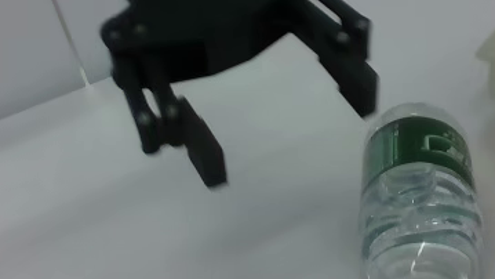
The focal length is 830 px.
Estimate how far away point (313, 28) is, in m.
0.369
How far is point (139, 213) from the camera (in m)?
0.598
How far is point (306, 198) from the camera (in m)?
0.548
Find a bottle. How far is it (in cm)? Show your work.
Position in the image: (421, 214)
Opposite edges: (361, 238), (481, 238)
Size in pixels = 481 - 361 = 120 px
Physical size ≈ 5.6 cm
Distance from the camera = focal length * physical size / size in pixels = 830 * 5.6 / 120 = 38.7 cm
